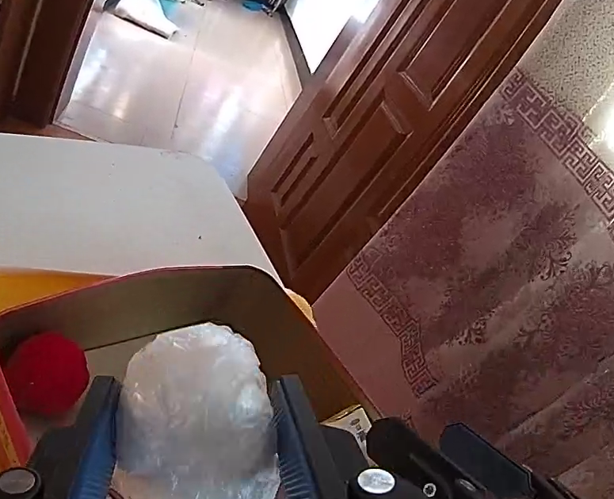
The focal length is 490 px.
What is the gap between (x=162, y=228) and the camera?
0.370 meters

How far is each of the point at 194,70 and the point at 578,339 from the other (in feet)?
7.859

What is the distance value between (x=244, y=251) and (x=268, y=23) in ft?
13.345

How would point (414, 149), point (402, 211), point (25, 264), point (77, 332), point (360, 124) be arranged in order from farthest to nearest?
point (360, 124)
point (414, 149)
point (402, 211)
point (25, 264)
point (77, 332)

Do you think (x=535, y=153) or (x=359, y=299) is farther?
(x=359, y=299)

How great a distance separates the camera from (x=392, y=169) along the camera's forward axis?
1032 mm

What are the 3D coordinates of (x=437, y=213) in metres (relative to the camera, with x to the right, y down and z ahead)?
(0.208, -0.056, 0.751)

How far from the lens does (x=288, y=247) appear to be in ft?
4.339

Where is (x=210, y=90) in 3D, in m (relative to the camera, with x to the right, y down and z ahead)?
(-0.467, -0.808, 2.355)

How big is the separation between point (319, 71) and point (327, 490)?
159.9 cm

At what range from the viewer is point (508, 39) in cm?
80.7

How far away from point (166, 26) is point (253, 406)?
2.906 m

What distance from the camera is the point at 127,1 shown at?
96.41 inches

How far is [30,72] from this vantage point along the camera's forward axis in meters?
1.243

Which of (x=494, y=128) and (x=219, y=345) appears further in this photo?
(x=494, y=128)

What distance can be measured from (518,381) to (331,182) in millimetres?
803

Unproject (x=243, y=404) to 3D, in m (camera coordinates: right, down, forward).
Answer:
(-0.013, 0.035, 0.105)

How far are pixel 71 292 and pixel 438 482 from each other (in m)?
0.178

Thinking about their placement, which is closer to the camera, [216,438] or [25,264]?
[216,438]

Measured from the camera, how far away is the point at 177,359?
10.6 cm

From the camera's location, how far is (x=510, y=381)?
528mm

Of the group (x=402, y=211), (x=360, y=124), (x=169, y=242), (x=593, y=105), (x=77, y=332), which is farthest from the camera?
(x=360, y=124)

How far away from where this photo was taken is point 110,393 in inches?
4.03
